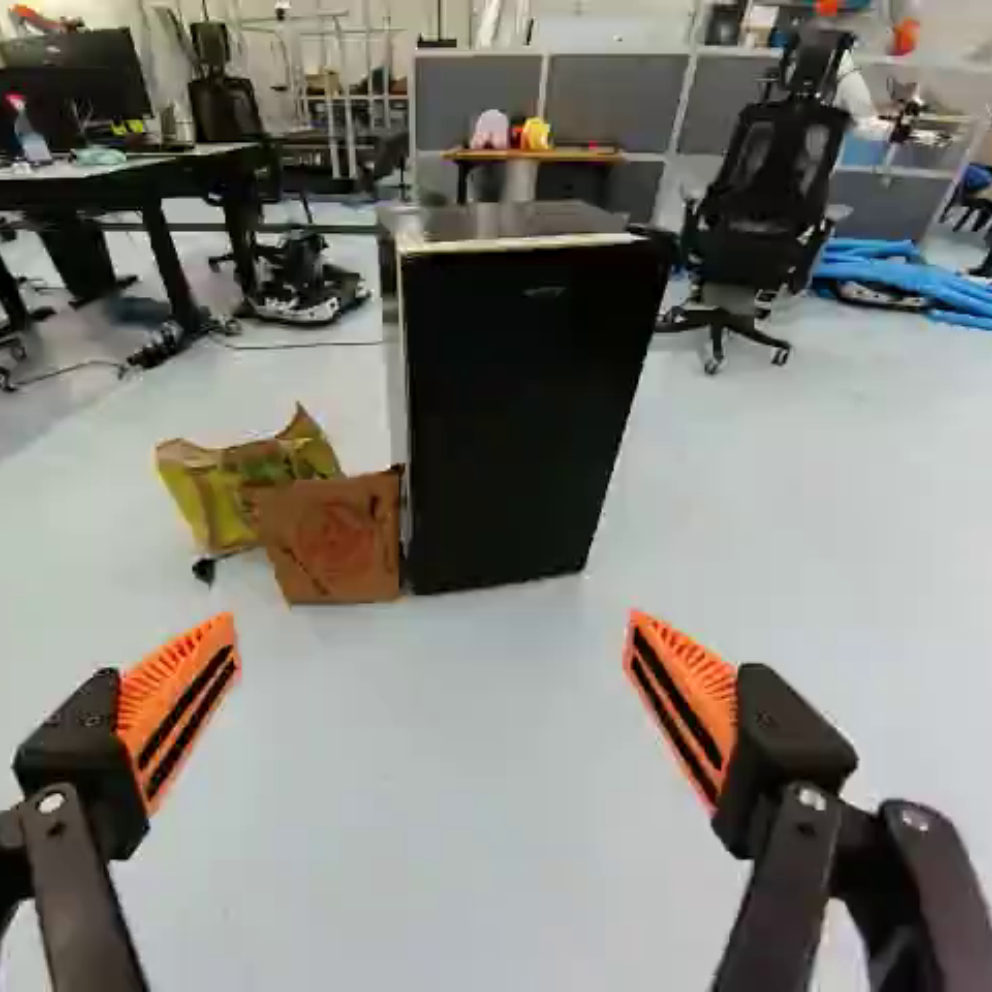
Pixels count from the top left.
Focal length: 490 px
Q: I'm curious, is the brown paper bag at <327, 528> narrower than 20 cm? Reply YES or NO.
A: NO
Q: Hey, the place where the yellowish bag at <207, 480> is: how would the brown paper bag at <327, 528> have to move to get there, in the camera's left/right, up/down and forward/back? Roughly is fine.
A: Left 35 cm, up 12 cm, forward 16 cm
